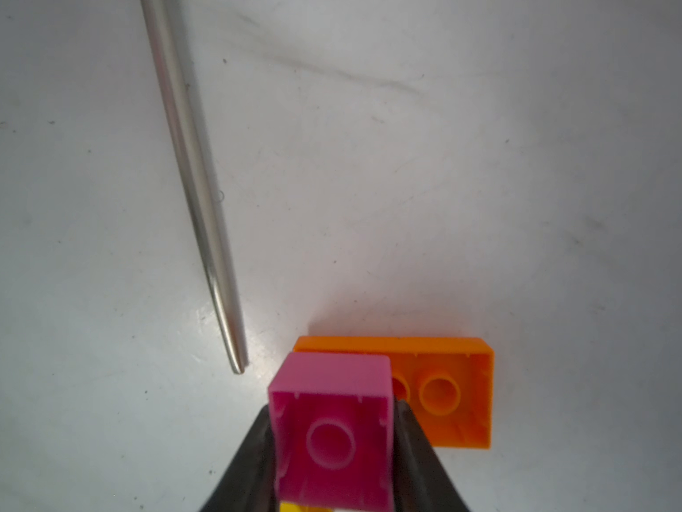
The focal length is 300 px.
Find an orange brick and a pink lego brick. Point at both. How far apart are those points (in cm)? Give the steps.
Orange brick: pixel (440, 368), depth ≈ 9.9 cm
Pink lego brick: pixel (331, 398), depth ≈ 8.1 cm
Gap across the image ≈ 3.6 cm
Depth gap = 9.9 - 8.1 = 1.8 cm
Total distance = sqrt(gap across the image^2 + depth gap^2) = sqrt(3.6^2 + 1.8^2) = 4.0 cm
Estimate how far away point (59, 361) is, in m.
0.123
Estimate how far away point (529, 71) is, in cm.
9.7
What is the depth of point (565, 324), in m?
0.105
